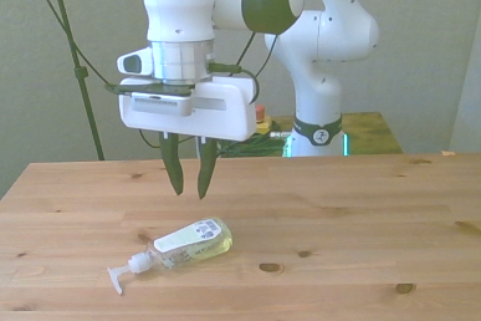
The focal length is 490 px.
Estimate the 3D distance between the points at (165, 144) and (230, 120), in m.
0.12
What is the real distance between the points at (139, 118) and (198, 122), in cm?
9.4
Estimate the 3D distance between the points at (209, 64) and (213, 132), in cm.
8.8
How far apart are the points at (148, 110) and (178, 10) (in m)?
0.15
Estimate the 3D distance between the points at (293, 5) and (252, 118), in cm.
15.2
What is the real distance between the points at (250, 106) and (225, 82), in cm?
4.5
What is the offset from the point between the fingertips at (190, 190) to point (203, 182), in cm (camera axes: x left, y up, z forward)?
-2.1, 1.2, -2.3
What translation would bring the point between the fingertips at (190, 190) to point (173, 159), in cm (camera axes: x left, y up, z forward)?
2.2, 4.5, -2.4
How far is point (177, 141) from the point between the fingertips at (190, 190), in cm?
7.8
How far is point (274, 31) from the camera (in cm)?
64.4
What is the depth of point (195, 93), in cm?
64.2
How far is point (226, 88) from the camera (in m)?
0.62
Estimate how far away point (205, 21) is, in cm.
61.0
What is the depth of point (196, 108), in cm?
64.7
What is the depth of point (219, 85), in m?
0.62
